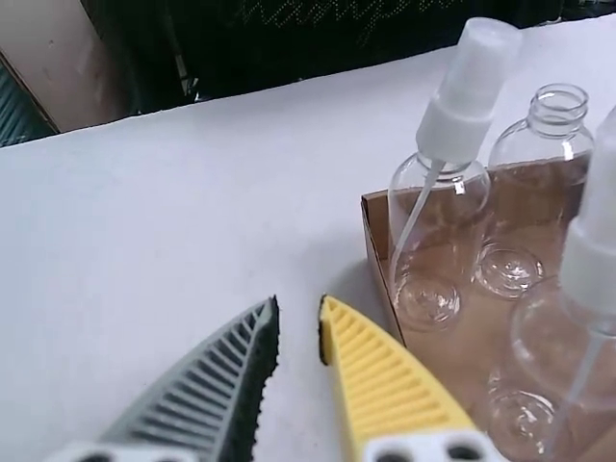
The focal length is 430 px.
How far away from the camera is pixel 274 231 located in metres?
0.288

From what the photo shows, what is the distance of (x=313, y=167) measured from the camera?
325 mm

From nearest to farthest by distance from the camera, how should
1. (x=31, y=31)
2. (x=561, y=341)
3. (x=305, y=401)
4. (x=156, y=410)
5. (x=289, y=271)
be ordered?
1. (x=156, y=410)
2. (x=561, y=341)
3. (x=305, y=401)
4. (x=289, y=271)
5. (x=31, y=31)

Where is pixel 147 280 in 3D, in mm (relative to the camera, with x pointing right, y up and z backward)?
(-103, -31, -277)

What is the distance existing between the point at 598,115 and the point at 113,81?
113.3 cm

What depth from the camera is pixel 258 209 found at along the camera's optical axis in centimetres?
30.5

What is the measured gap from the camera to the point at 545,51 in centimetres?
38.0

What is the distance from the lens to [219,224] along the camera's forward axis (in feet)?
0.985

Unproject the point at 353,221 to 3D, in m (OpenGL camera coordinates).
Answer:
(0.029, 0.007, -0.284)

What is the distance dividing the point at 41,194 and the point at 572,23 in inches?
19.35

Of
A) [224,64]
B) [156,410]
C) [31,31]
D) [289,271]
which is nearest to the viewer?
[156,410]

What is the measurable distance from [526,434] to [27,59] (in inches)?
38.35

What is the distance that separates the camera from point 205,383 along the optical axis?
0.308 ft

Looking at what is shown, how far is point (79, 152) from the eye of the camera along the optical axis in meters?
0.383

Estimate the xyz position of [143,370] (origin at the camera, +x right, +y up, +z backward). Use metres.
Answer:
(-0.090, -0.074, -0.236)

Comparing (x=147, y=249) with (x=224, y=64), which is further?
(x=224, y=64)

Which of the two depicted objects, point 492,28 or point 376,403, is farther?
point 492,28

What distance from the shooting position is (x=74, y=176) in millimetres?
361

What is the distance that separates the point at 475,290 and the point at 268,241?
129 millimetres

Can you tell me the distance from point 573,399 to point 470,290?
121 millimetres

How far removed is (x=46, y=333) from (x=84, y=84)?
35.47 inches

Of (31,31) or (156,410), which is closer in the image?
(156,410)

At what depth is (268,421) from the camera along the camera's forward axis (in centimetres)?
20.8
